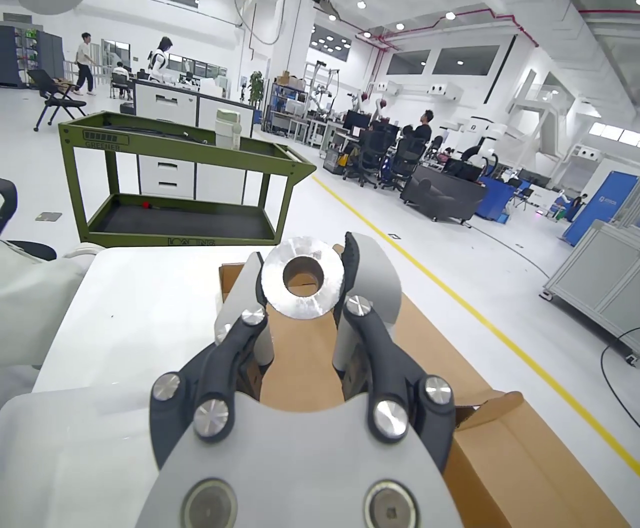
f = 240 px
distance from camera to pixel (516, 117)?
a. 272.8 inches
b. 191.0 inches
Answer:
b.
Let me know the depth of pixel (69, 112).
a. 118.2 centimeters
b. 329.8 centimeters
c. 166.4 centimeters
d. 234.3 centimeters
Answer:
b.
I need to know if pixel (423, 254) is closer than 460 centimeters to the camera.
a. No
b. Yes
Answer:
b.
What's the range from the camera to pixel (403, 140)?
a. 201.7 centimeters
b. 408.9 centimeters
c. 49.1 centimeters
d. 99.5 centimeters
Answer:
b.
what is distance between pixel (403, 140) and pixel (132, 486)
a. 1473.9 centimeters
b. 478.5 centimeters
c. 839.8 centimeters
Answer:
b.
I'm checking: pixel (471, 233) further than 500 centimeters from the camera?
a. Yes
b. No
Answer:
b.
